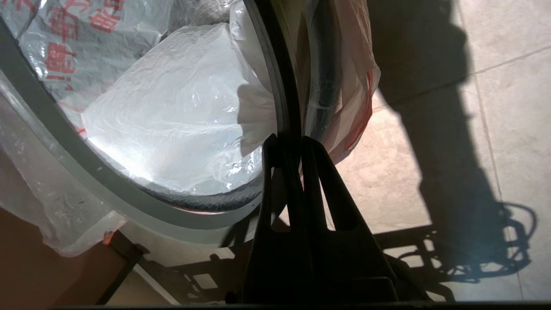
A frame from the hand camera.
Relative to the camera, is the point at (424, 160) nearer than the point at (471, 293)? Write 1 for yes and 0 for no.
1
Estimate, in the real 3D scene, the distance from the point at (471, 293) to the point at (515, 125).
Straight line: 416 mm.
Find the distance between the point at (515, 125) and the camera.
About 402 mm.
What margin of depth does the point at (104, 247) have over the point at (465, 148)?
By about 318 mm.
